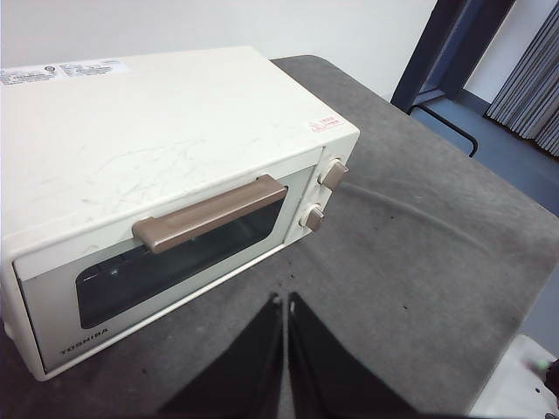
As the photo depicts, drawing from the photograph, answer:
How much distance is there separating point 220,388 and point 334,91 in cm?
100.0

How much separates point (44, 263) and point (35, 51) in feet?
1.653

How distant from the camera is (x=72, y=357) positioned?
0.356m

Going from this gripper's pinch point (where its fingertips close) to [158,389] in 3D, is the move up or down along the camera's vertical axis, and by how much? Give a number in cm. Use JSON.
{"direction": "down", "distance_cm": 14.8}

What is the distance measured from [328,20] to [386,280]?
782mm

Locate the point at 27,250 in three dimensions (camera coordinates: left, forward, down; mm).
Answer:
(154, 238, 25)

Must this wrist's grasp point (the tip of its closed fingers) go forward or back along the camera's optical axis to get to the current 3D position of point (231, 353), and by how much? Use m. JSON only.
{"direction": "back", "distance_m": 0.038}

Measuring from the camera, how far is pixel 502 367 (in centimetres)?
52.7

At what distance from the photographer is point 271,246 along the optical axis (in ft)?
1.680

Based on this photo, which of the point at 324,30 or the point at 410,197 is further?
the point at 324,30

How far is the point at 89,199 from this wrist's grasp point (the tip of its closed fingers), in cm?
20.5

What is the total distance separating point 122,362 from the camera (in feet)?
1.316

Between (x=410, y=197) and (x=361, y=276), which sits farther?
(x=410, y=197)

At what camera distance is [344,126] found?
44.5 centimetres

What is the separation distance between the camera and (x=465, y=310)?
1.923 ft

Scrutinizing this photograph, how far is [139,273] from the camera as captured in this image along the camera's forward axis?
34.1 cm

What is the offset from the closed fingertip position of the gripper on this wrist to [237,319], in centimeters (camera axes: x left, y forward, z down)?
(5.9, 34.7, 10.1)

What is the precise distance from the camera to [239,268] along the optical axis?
489 millimetres

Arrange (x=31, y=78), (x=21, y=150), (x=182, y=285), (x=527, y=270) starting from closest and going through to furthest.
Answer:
(x=21, y=150) < (x=31, y=78) < (x=182, y=285) < (x=527, y=270)

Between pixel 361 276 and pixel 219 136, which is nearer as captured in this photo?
pixel 219 136

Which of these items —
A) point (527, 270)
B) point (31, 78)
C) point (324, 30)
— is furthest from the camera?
point (324, 30)

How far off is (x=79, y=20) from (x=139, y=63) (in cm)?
30.0

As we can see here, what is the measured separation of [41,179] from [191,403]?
10.22 inches

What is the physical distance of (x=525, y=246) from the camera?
0.746 m

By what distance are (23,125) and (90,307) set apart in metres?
0.152

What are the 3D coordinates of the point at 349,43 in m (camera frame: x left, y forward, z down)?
(-0.194, 1.215, -0.509)

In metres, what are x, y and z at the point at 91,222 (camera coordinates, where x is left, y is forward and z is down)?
(0.128, 0.261, 0.008)
